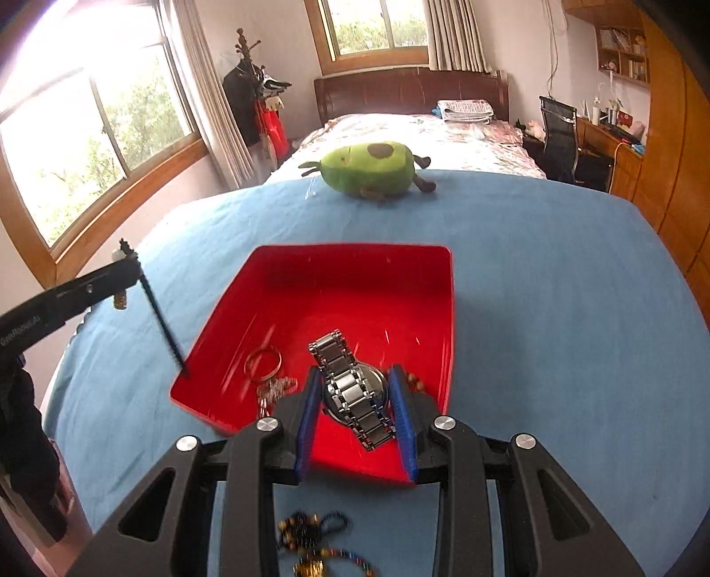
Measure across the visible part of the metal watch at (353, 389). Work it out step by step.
Real span ≈ 2.8 cm
Edge pixels: (325, 405), (382, 374)
Apparent span = sqrt((382 - 325)^2 + (405 - 374)^2) = 65 px
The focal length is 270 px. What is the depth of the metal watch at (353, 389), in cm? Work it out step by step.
Distance from the camera = focal length * real span / apparent span = 270 * 2.8 / 65 = 11.6 cm
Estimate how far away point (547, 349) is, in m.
0.243
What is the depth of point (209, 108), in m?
1.337
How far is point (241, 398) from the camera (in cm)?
27.7
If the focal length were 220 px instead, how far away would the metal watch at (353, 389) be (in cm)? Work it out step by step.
Distance from the camera = focal length * real span / apparent span = 220 * 2.8 / 65 = 9.5 cm
